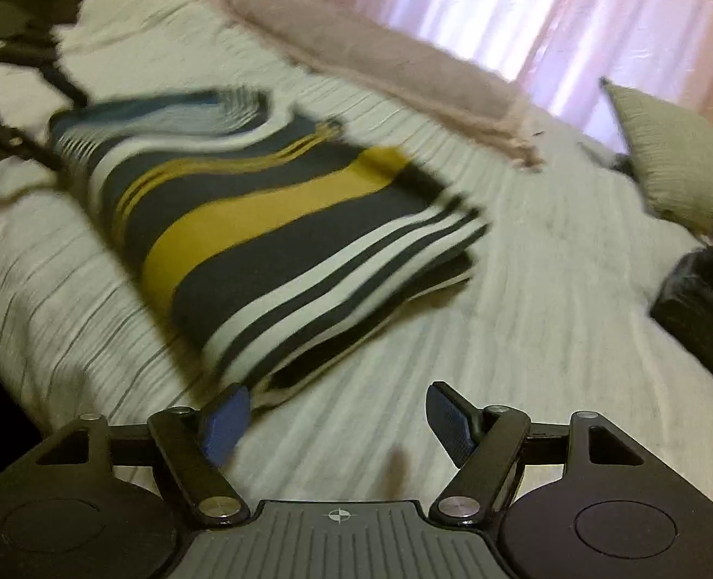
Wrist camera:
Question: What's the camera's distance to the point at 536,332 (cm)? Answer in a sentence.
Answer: The point at 536,332 is at a depth of 34.6 centimeters.

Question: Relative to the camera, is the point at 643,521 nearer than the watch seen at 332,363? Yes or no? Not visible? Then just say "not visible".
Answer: not visible

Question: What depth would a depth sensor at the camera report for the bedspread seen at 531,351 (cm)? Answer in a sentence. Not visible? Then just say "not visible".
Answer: The depth of the bedspread seen at 531,351 is 32.5 centimeters.

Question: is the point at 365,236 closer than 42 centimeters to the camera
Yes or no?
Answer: Yes.

